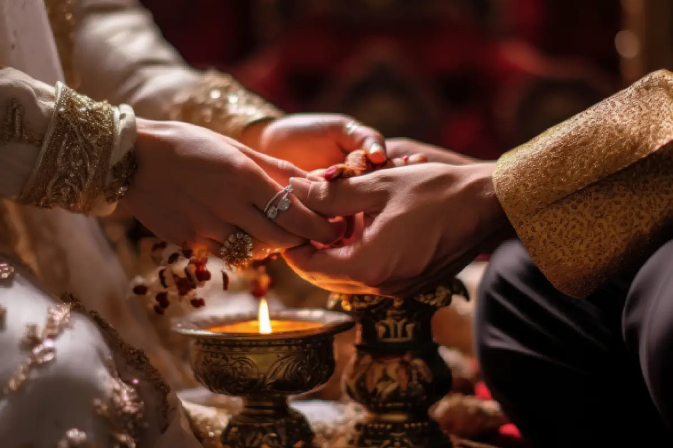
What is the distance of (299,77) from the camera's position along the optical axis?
3090mm

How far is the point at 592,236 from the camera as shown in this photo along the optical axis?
0.77 metres

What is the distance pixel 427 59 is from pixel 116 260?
87.8 inches

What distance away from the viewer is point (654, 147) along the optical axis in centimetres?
75

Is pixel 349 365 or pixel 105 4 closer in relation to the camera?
pixel 349 365

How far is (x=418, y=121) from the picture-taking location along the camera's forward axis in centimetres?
302

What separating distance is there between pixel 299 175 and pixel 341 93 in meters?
2.17

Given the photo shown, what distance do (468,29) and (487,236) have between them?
236cm

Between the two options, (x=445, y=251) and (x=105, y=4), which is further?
(x=105, y=4)

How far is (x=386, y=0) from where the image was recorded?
3.05m

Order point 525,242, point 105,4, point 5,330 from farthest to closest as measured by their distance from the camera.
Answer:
point 105,4 → point 525,242 → point 5,330

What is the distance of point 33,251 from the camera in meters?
0.90

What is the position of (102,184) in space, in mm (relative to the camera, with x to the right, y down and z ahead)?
(-211, -36, 762)

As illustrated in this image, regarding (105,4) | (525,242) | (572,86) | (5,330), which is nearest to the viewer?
(5,330)

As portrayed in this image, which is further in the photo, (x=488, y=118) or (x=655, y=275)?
(x=488, y=118)

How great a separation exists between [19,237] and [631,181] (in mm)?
619

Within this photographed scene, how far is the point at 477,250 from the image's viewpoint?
2.72ft

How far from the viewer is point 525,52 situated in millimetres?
3064

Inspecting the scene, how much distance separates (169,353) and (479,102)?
227 cm

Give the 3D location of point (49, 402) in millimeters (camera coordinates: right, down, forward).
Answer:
(-211, 131, 622)

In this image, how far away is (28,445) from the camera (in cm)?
62

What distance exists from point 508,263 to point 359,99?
2.14 m

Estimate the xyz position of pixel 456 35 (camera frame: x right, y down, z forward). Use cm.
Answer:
(43, -68, 306)
